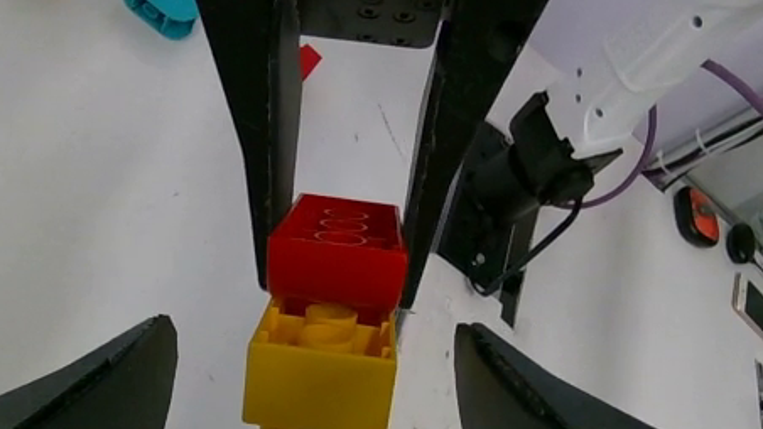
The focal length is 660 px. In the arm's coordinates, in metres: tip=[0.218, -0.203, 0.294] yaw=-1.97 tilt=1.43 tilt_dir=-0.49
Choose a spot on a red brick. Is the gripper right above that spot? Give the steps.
Red brick: pixel (340, 250)
Going straight down, the gripper lands at: (312, 332)
Offset right in the image ≈ 0.001 m
Offset up in the image ≈ 0.016 m
Image right, in the arm's axes = (cos(yaw), sin(yaw)) = (cos(-1.97), sin(-1.97)) = (-0.389, -0.921)
Image up, in the arm's axes = (-sin(yaw), cos(yaw)) = (0.921, -0.389)
Move = offset right × image right + offset up × image up = 0.001 × (-0.389, -0.921) + 0.016 × (0.921, -0.389) = (0.014, -0.007) m
Target = tip + move = (0.218, -0.203) + (0.014, -0.007) = (0.232, -0.210) m
Length of the move = √(0.014² + (-0.007)²) = 0.016 m
Lined up (within 0.02 m)? 0.016 < 0.02, so yes
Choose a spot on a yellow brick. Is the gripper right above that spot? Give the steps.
Yellow brick: pixel (321, 372)
Going straight down, the gripper lands at: (312, 332)
Offset right in the image ≈ -0.001 m
Offset up in the image ≈ -0.012 m
Image right, in the arm's axes = (cos(yaw), sin(yaw)) = (cos(-1.97), sin(-1.97)) = (-0.389, -0.921)
Image up, in the arm's axes = (-sin(yaw), cos(yaw)) = (0.921, -0.389)
Move = offset right × image right + offset up × image up = -0.001 × (-0.389, -0.921) + (-0.012) × (0.921, -0.389) = (-0.011, 0.006) m
Target = tip + move = (0.218, -0.203) + (-0.011, 0.006) = (0.207, -0.197) m
Length of the move = √((-0.011)² + 0.006²) = 0.013 m
Lined up (within 0.02 m)? 0.013 < 0.02, so yes
